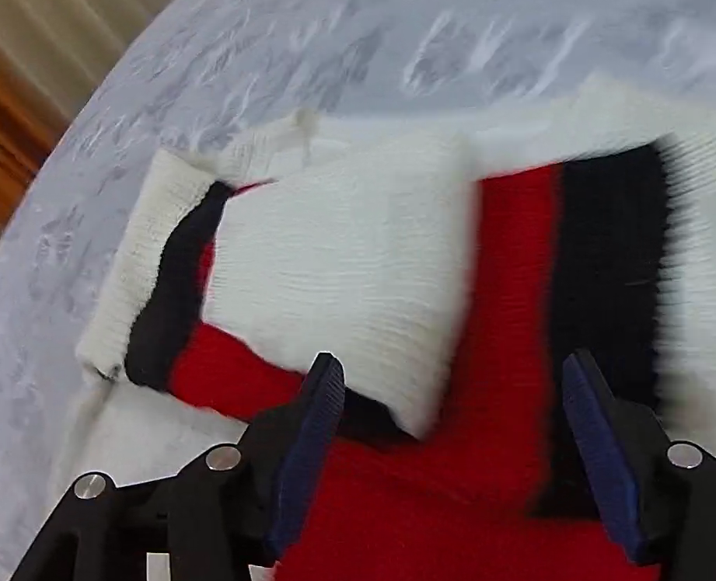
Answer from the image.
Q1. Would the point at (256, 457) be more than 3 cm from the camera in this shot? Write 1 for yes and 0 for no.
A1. 1

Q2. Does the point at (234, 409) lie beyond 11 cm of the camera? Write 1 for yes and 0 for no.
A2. 1

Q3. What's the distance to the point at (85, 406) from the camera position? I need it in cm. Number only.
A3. 31

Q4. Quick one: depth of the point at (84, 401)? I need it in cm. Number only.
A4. 31

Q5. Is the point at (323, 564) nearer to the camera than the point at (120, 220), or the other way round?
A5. point at (323, 564)

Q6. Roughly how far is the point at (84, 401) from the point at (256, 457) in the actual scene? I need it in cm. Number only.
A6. 31

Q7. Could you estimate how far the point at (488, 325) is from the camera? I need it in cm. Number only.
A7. 18

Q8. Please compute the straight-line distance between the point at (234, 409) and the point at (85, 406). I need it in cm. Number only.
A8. 18

